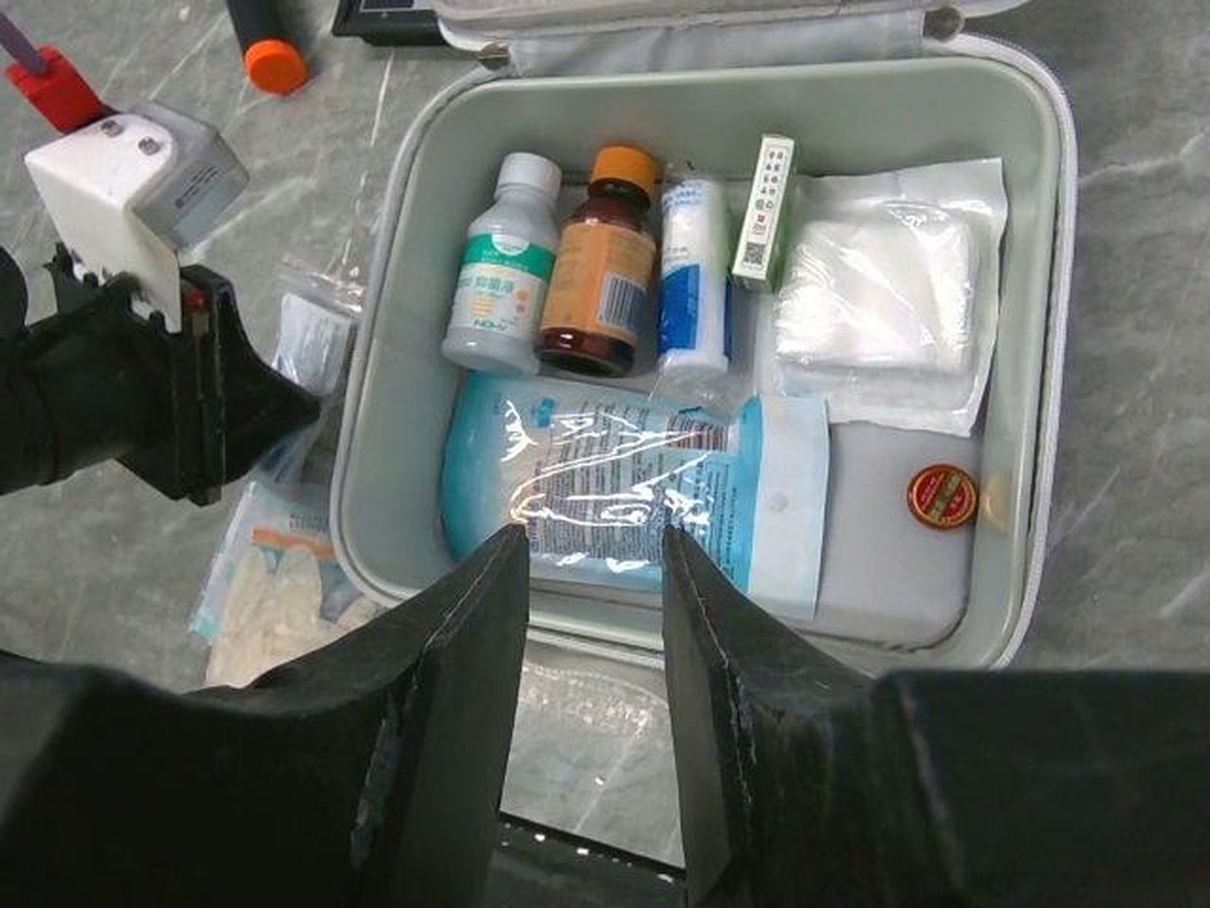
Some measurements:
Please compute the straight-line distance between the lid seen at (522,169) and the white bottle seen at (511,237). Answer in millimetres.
My estimate is 37 millimeters.
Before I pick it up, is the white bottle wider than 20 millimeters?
Yes
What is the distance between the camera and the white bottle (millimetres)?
Depth: 331 millimeters.
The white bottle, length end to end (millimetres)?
Estimated 101 millimeters.
